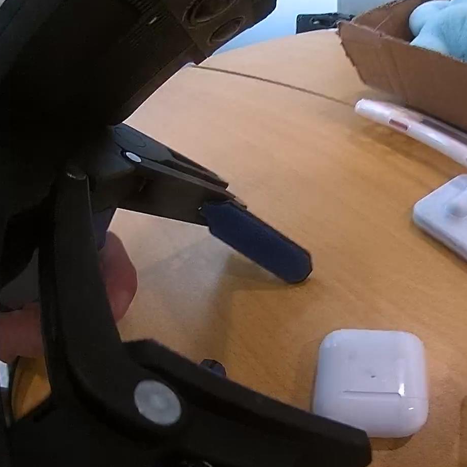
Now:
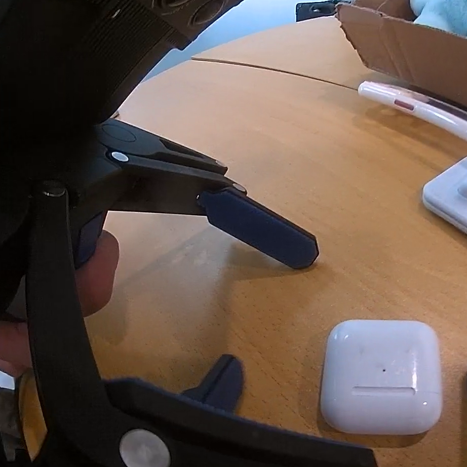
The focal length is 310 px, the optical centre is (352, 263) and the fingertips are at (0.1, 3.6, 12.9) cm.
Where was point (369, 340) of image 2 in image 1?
[359, 347]
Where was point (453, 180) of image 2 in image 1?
[442, 199]
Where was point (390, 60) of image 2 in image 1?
[387, 79]
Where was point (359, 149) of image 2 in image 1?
[354, 166]
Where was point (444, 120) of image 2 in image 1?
[436, 140]
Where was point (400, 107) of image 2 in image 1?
[395, 126]
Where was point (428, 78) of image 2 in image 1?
[422, 98]
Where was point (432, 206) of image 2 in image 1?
[422, 224]
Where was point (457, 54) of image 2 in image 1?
[451, 77]
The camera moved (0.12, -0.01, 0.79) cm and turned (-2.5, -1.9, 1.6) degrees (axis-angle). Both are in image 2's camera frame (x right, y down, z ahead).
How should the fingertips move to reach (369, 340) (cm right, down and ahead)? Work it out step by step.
In image 1: (359, 347)
Lens distortion: small
Without the rotation = (359, 347) rotated by (2.5, 1.9, -1.6) degrees = (371, 332)
Parallax in y = 332 - 340 = -8 px, too small to triangulate
Estimated depth ≈ 10.5 cm
Right of the camera = (x - centre x) · depth / focal length = (369 - 352) · 10.5 / 310 = 0.6 cm
Down from the camera = (y - centre y) · depth / focal length = (340 - 263) · 10.5 / 310 = 2.6 cm
From the fingertips = (right, down, depth) - fingertips = (0.6, 2.6, 10.5) - (0.1, 3.6, 12.9) = (0.5, -1.0, -2.4) cm
Would the fingertips close on that exact spot? maybe
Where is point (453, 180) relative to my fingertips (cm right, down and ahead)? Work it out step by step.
In image 1: (442, 199)
Lens distortion: small
Without the rotation = (442, 199) rotated by (2.5, 1.9, -1.6) degrees = (452, 181)
Parallax in x = 452 - 453 = -1 px, too small to triangulate
Estimated depth ≈ 16.6 cm
Right of the camera ≈ 5.7 cm
Down from the camera ≈ -4.8 cm
From the fingertips = (right, down, depth) - fingertips = (5.7, -4.8, 16.6) - (0.1, 3.6, 12.9) = (5.6, -8.4, 3.7) cm
Would the fingertips close on that exact spot? no
